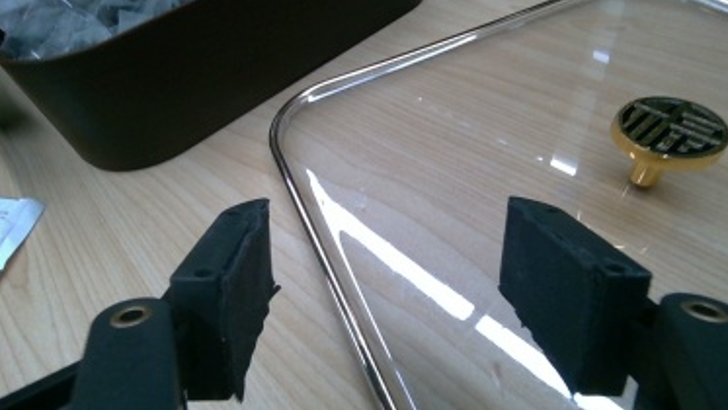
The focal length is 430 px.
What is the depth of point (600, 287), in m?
0.068
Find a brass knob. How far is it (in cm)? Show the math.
Pixel: (672, 133)
Opposite edges: (625, 149), (717, 117)
Apparent span = √((717 − 625)² + (149 − 117)²) = 97 px
Physical span ≈ 3.1 cm
Distance = focal length × physical span / apparent span = 430 × 3.1 / 97 = 13.7 cm
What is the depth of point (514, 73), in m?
0.218
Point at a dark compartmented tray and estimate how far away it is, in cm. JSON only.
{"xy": [137, 94], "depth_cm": 18.6}
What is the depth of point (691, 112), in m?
0.143
